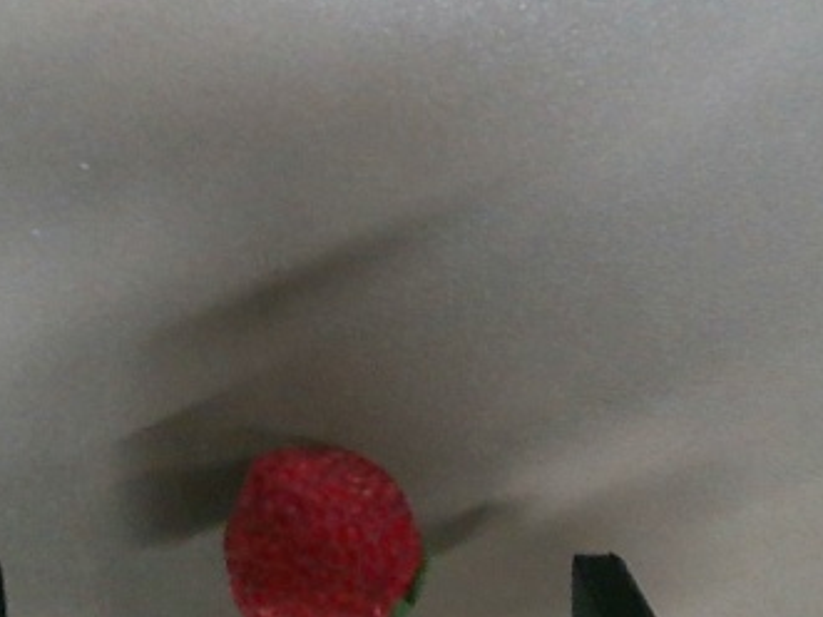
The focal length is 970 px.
Operator: In the wrist camera image, what side-to-side and up-down translation aligns the tool tip with the strawberry?
Robot: right by 0.2in and up by 0.4in
